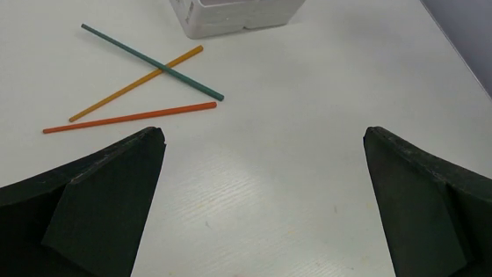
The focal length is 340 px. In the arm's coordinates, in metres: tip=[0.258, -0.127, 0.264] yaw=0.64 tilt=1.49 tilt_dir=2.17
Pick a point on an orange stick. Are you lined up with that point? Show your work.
Orange stick: at (208, 105)
Where the gripper would land if lowered vertically: (167, 242)
Gap right in the picture ≈ 0.022 m
Gap up in the picture ≈ 0.160 m
Picture right, in the arm's axes = (cos(yaw), sin(yaw)) = (cos(0.64), sin(0.64)) = (0.802, 0.597)
Picture up, in the arm's axes = (-sin(yaw), cos(yaw)) = (-0.597, 0.802)
Move = gap right × picture right + gap up × picture up = 0.022 × (0.802, 0.597) + 0.160 × (-0.597, 0.802) = (-0.078, 0.141) m
Goal = tip + move = (0.258, -0.127) + (-0.078, 0.141) = (0.180, 0.014) m
Length of the move = √((-0.078)² + 0.141²) = 0.161 m
Lined up (within 0.02 m)? 0.161 ≥ 0.02, so no
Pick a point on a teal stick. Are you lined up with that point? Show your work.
Teal stick: at (191, 82)
Where the gripper would land if lowered vertically: (167, 242)
Gap right in the picture ≈ -0.004 m
Gap up in the picture ≈ 0.187 m
Picture right, in the arm's axes = (cos(yaw), sin(yaw)) = (cos(0.64), sin(0.64)) = (0.802, 0.597)
Picture up, in the arm's axes = (-sin(yaw), cos(yaw)) = (-0.597, 0.802)
Move = gap right × picture right + gap up × picture up = -0.004 × (0.802, 0.597) + 0.187 × (-0.597, 0.802) = (-0.115, 0.148) m
Goal = tip + move = (0.258, -0.127) + (-0.115, 0.148) = (0.143, 0.021) m
Length of the move = √((-0.115)² + 0.148²) = 0.187 m
Lined up (within 0.02 m)? 0.187 ≥ 0.02, so no
